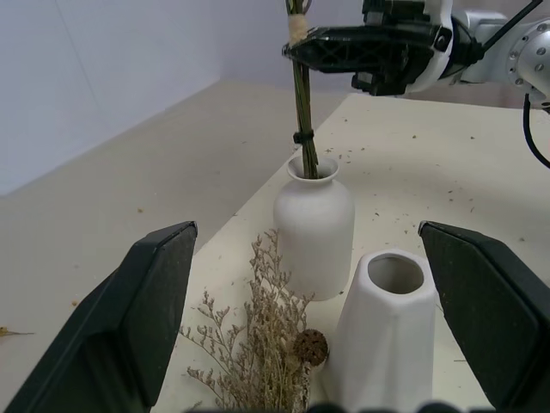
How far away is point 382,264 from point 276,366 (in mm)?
110

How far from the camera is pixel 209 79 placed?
3.003ft

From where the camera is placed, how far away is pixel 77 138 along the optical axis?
0.64m

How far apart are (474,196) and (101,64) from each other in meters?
0.68

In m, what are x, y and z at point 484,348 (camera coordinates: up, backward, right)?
(-0.031, -0.073, 0.046)

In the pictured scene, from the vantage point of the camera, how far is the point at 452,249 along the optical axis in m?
0.09

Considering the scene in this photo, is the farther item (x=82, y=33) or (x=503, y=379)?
(x=82, y=33)

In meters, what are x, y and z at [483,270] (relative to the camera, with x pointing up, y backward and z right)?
(-0.013, -0.073, 0.045)

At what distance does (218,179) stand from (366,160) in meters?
0.24

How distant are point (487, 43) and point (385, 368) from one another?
0.904 feet

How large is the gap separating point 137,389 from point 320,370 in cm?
23.7

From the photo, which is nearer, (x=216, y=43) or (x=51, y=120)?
(x=51, y=120)

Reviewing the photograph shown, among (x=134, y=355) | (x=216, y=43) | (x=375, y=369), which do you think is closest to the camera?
(x=134, y=355)

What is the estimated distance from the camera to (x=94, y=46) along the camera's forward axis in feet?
2.05

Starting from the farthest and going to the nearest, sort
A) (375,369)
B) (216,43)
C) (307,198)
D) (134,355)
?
(216,43) → (307,198) → (375,369) → (134,355)

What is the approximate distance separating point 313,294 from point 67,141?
553 mm

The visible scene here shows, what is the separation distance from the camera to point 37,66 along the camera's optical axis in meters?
0.55

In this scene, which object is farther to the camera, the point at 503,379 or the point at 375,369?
the point at 375,369

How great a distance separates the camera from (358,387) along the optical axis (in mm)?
207

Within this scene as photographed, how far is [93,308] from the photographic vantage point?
61 millimetres

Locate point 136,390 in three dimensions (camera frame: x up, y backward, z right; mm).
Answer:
(-36, -67, -28)

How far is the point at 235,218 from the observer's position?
18.18 inches

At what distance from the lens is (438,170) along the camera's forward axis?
504mm
